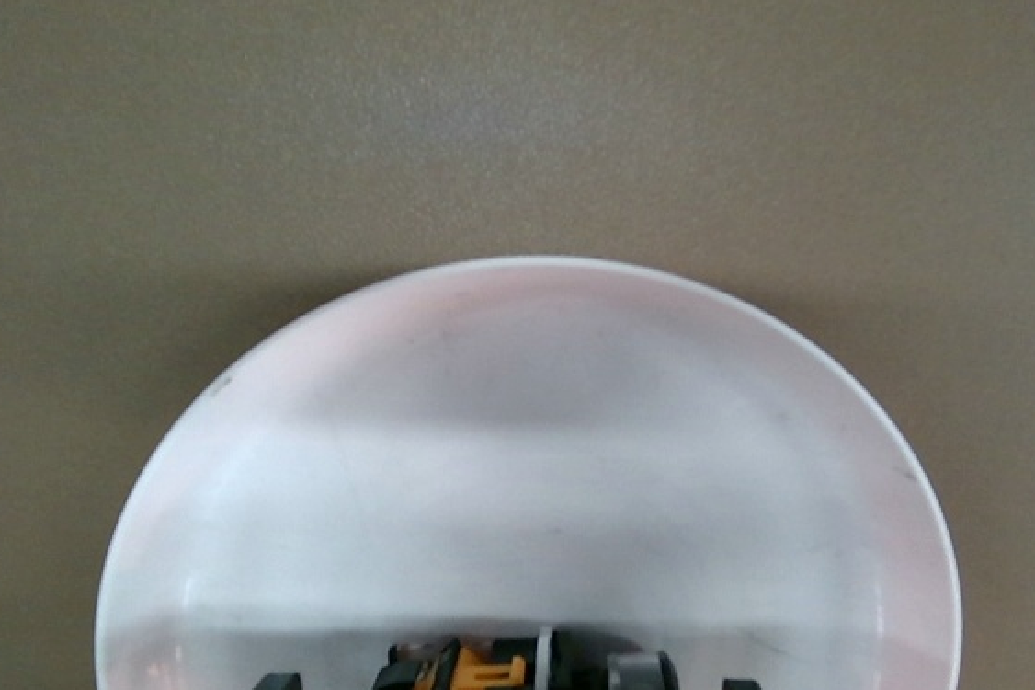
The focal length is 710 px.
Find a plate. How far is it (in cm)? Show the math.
Pixel: (521, 444)
Endpoints: (105, 566), (955, 566)
Apparent span = 955 − 105 = 850 px
Actual span ≈ 17.3 cm
Distance = focal length × actual span / apparent span = 710 × 17.3 / 850 = 14.5 cm
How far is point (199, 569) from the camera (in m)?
0.159
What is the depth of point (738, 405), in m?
0.155
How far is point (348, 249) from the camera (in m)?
0.148
